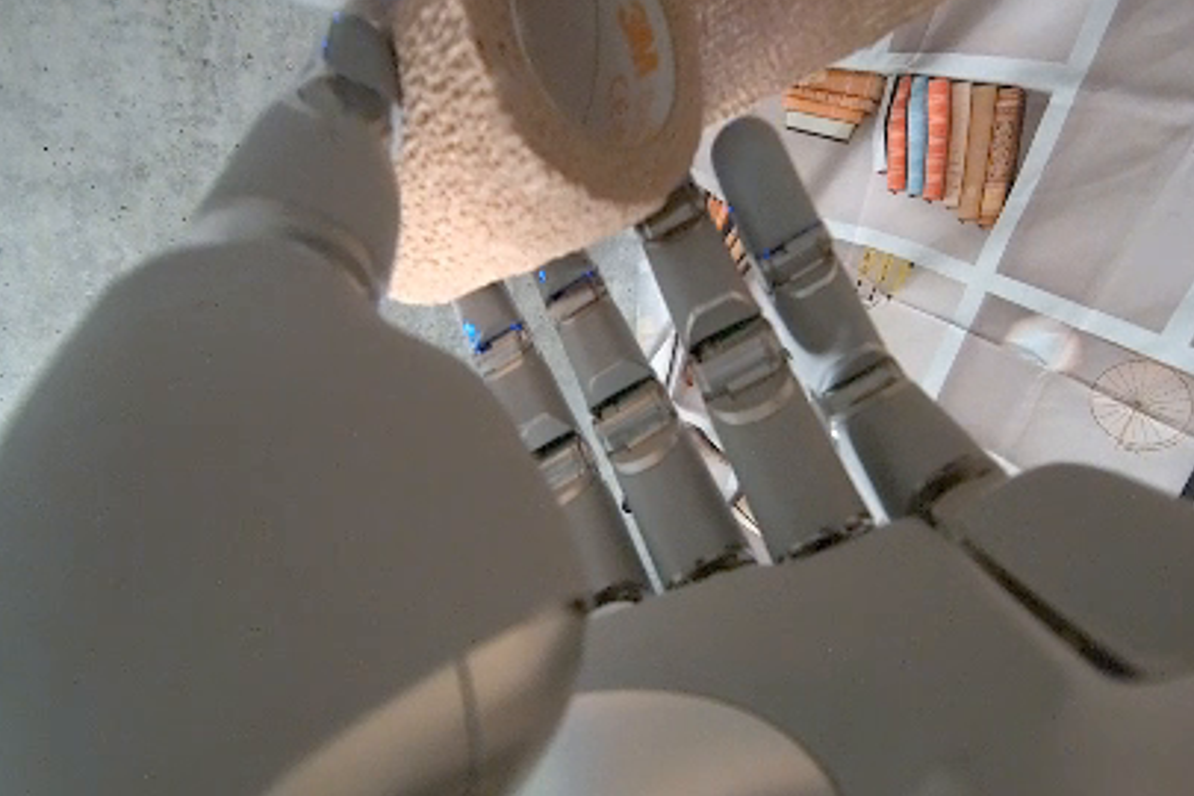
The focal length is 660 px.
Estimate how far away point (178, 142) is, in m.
0.641
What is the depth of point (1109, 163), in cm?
51.1
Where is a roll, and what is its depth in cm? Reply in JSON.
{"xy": [546, 51], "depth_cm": 10.0}
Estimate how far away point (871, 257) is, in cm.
69.6
